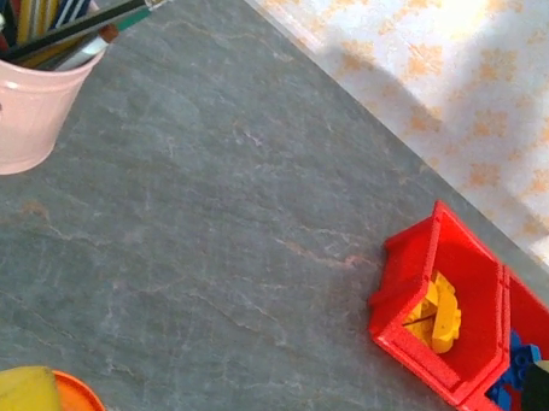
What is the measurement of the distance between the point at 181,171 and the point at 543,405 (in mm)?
384

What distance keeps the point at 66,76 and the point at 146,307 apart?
173 millimetres

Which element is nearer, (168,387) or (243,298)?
(168,387)

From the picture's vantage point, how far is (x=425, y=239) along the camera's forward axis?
50.5cm

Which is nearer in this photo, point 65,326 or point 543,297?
point 65,326

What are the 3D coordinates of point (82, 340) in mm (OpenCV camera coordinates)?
(-129, 91, 318)

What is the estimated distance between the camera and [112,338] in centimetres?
33.1

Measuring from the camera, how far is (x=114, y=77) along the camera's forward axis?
442mm

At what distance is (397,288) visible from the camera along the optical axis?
474 mm

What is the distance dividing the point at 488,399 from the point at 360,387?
0.139 metres

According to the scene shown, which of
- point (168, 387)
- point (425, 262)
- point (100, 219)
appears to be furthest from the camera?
point (425, 262)

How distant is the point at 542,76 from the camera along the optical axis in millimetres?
633

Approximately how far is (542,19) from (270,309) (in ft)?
1.628

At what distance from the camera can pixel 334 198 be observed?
55.4cm

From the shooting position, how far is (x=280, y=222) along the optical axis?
0.483 metres

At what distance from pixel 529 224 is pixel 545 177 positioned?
0.103 m

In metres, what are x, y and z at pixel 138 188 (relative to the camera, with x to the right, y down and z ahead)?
(-0.114, -0.014, 0.401)

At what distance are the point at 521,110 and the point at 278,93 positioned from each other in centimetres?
36.0

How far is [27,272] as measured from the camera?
0.317m

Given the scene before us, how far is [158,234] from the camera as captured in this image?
0.392m

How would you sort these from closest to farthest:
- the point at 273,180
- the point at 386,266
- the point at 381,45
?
the point at 273,180, the point at 386,266, the point at 381,45

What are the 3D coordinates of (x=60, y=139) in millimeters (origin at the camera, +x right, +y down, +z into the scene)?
(-170, -53, 379)

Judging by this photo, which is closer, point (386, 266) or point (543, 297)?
point (386, 266)
